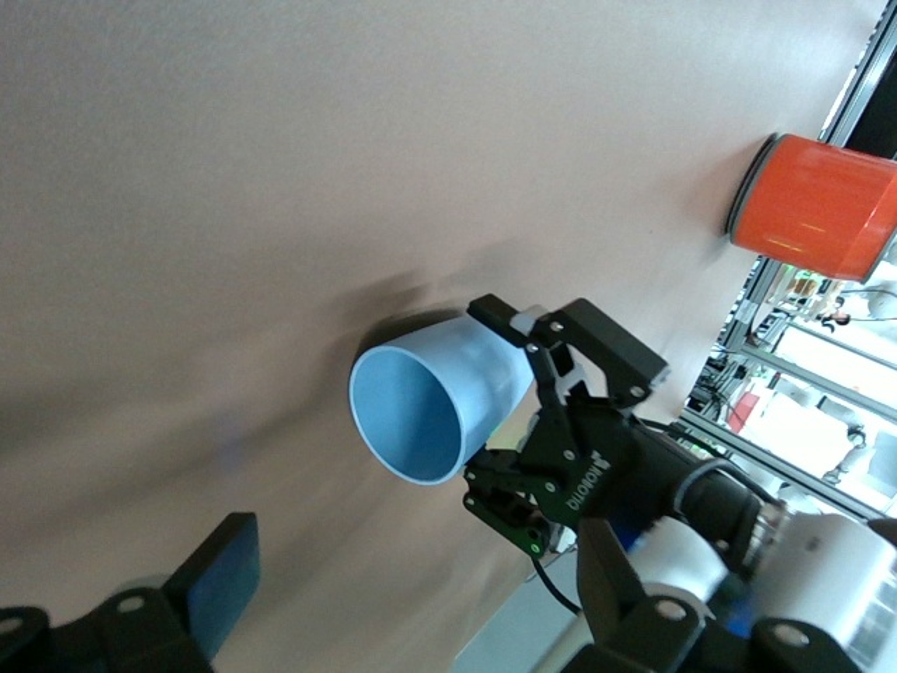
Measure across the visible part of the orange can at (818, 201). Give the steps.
Physical size ≈ 17.3 cm
Endpoints: (798, 265), (837, 147)
Size in pixels = √((837 - 798)² + (265 - 147)²) = 124 px
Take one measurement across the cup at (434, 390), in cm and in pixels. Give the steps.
Physical size ≈ 7.5 cm
Endpoints: (384, 343), (486, 439)
Size in pixels = √((486 - 384)² + (439 - 343)²) = 140 px
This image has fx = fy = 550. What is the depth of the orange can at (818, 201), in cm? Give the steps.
Distance = focal length × physical size / size in pixels = 550 × 17.3 / 124 = 76.7 cm
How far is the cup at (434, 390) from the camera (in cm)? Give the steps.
Distance = focal length × physical size / size in pixels = 550 × 7.5 / 140 = 29.5 cm
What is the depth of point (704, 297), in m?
1.001
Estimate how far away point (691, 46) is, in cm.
44.7
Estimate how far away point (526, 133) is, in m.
0.322
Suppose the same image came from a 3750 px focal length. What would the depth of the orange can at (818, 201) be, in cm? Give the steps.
Distance = focal length × physical size / size in pixels = 3750 × 17.3 / 124 = 523.2 cm
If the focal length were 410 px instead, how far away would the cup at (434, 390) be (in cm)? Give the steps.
Distance = focal length × physical size / size in pixels = 410 × 7.5 / 140 = 22.0 cm
